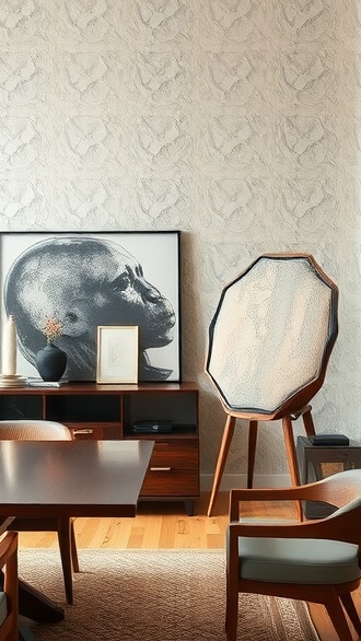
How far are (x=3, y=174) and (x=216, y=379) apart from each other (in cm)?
186

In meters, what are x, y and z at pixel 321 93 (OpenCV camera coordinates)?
(0.86, -1.40, 5.71)

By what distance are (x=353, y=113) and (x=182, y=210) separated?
3.95 feet

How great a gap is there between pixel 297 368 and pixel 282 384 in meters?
0.12

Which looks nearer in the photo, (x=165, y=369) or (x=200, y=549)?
(x=200, y=549)

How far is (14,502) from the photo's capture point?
2.55 metres

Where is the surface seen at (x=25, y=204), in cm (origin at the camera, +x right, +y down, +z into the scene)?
(-97, -73, 574)

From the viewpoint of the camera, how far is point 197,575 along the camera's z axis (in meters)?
4.16

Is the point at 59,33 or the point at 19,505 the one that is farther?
the point at 59,33

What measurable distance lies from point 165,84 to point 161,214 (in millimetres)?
806

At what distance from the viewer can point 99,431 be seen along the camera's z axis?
5313 millimetres

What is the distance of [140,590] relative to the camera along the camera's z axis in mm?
3967

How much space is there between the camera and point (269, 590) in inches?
119

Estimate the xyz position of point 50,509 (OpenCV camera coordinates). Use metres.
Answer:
(-0.35, 0.51, 2.51)

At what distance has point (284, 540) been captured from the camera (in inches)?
128

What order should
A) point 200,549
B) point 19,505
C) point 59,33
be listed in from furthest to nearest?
point 59,33
point 200,549
point 19,505

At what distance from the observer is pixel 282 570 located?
3.01 m

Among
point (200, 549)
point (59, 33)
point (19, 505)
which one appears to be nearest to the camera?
point (19, 505)

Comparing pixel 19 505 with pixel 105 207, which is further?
pixel 105 207

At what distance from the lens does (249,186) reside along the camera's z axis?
575cm

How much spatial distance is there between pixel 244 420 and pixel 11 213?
193 cm

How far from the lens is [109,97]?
18.7 ft

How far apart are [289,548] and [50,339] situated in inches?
110
